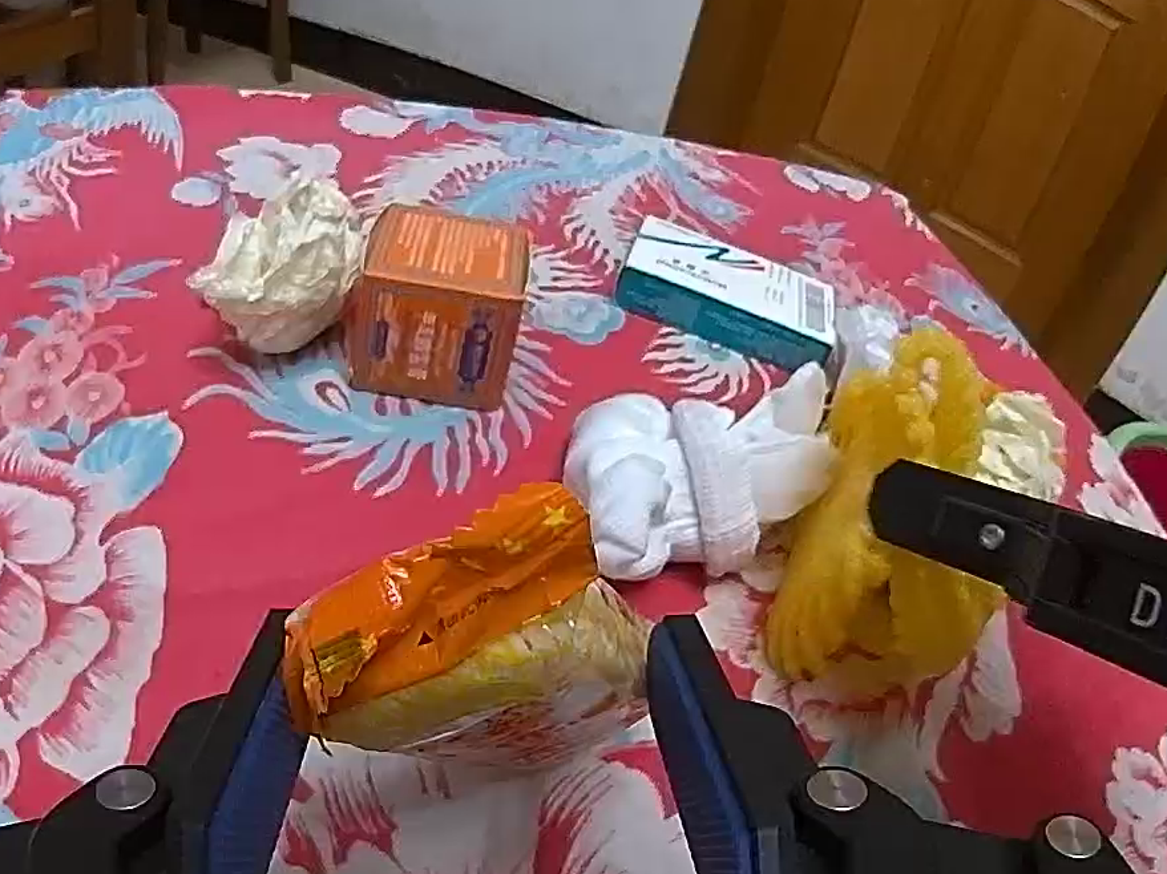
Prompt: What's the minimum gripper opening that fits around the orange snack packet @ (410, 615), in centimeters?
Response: Something like 1.6 cm.

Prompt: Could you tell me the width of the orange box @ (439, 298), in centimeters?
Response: Just about 4.9 cm.

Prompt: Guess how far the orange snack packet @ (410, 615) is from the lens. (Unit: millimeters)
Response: Depth: 101 mm.

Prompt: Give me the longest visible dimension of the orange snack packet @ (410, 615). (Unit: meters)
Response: Maybe 0.045 m.

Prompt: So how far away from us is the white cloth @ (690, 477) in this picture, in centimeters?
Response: 21.1 cm from the camera.

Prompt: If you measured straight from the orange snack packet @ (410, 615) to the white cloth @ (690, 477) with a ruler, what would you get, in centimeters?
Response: Looks like 12.7 cm.

